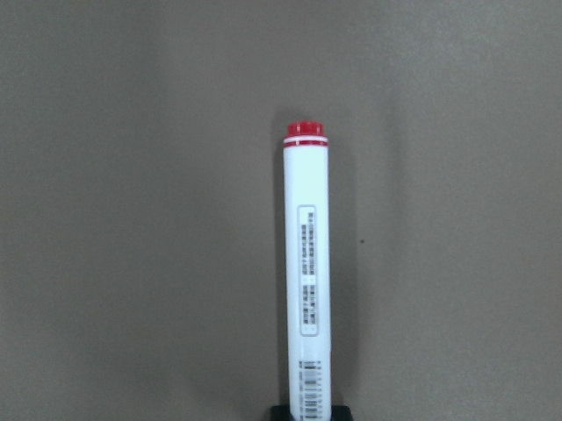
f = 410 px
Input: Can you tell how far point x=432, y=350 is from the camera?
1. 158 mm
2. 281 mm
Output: 1
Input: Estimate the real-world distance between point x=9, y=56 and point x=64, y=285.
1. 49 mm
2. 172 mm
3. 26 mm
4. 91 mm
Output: 4
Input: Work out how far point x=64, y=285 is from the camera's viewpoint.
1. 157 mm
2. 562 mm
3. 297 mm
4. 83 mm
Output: 1
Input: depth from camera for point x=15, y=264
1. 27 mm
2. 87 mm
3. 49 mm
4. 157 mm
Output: 4
